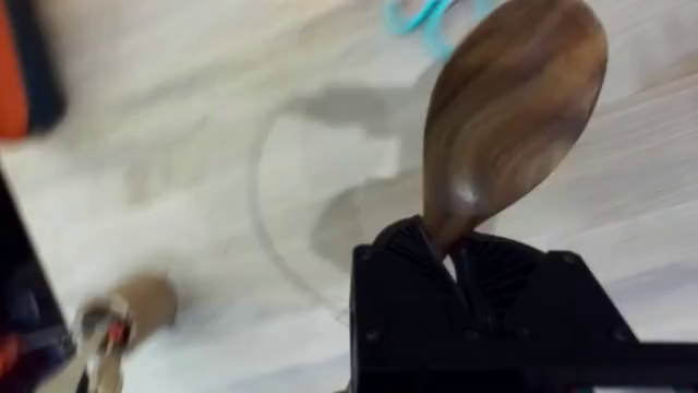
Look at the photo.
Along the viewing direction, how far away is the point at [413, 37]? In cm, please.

31.4 centimeters from the camera.

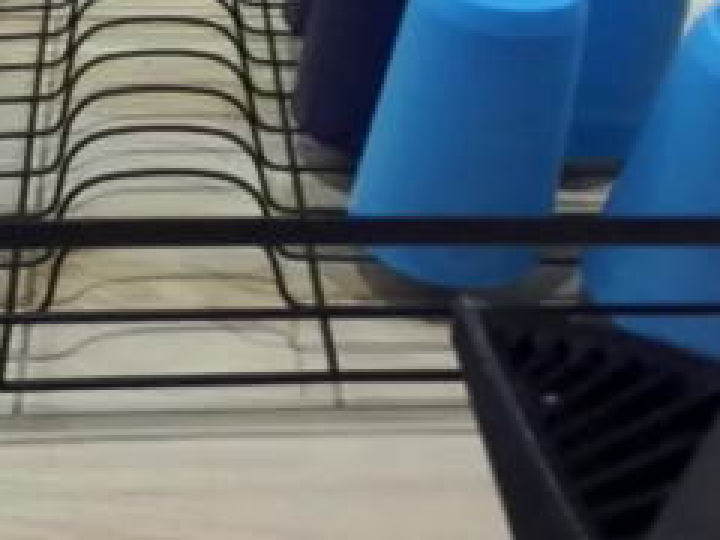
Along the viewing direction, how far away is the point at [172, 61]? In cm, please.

53.0 centimeters from the camera.

